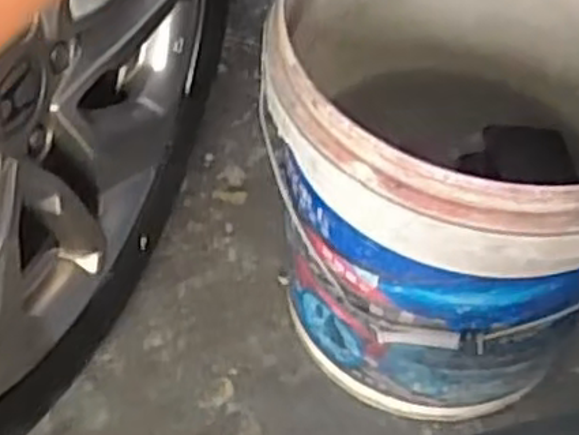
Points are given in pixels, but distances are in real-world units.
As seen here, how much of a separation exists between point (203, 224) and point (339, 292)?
0.259 meters

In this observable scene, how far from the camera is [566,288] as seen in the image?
623 mm

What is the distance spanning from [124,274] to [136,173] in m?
0.098

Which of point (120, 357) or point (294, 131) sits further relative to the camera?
point (120, 357)

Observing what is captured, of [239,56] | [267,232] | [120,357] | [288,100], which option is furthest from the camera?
[239,56]

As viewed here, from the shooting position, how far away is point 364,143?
0.537 metres

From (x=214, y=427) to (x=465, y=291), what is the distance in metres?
0.293

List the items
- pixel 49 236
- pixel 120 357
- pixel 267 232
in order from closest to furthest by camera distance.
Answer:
pixel 49 236 < pixel 120 357 < pixel 267 232

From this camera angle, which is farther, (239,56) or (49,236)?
(239,56)

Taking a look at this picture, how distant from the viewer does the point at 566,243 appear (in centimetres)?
54.5

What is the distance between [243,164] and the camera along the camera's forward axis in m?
0.956

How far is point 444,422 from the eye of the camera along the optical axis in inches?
31.74

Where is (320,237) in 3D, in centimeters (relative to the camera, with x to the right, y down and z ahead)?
(2.3, 1.5, 66.9)

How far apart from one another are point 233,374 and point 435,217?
35.4 cm

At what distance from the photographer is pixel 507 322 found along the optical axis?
2.126 feet

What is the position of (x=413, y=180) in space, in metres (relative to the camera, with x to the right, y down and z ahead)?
(0.072, -0.022, 0.538)

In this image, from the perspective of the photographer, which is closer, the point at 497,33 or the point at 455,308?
the point at 455,308

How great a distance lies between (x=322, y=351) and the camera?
0.801m

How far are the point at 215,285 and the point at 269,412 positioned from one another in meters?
0.140

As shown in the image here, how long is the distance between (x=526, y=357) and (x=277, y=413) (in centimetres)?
22.5

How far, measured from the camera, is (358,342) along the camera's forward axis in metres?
0.738

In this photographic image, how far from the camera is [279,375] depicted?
83.3 cm

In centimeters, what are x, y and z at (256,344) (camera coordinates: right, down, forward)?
(-3.1, 11.9, 85.2)
